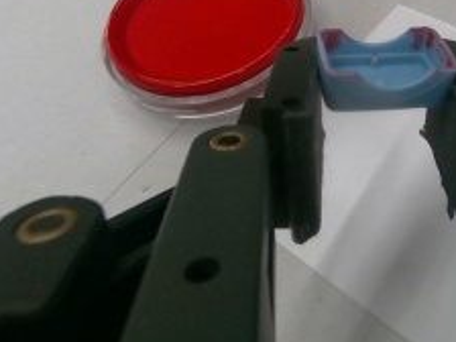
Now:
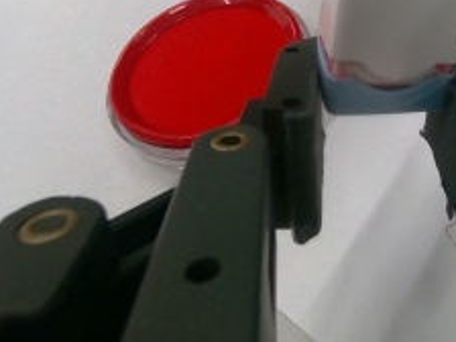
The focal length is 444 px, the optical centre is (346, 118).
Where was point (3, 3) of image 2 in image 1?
out of view
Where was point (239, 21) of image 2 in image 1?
out of view
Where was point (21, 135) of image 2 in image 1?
[7, 84]
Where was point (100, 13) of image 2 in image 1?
out of view
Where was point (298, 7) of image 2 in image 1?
out of view
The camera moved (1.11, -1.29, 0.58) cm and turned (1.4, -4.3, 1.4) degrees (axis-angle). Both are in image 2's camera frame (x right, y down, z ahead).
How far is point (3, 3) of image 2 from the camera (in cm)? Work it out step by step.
Same point in image 1: out of view, so can't triangulate
Estimated depth ≈ 23.8 cm
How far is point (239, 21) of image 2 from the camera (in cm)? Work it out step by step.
Same point in image 1: out of view, so can't triangulate
Estimated depth ≈ 18.0 cm
